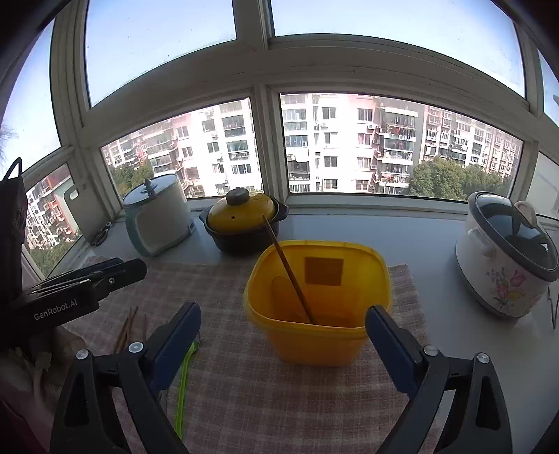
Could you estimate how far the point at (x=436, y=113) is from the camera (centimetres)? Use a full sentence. Seen from the camera, the point at (x=436, y=113) lies at a depth of 37.1cm.
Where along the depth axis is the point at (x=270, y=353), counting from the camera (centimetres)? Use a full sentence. The depth of the point at (x=270, y=353) is 28.6cm.
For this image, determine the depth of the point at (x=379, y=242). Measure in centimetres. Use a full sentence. In this image, the depth of the point at (x=379, y=242) is roughly 44.9cm.
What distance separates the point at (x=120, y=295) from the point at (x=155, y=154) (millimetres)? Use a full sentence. As the crow flies, the point at (x=120, y=295) to the point at (x=155, y=154) is 443mm.
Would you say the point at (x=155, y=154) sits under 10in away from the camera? no
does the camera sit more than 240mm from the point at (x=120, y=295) yes
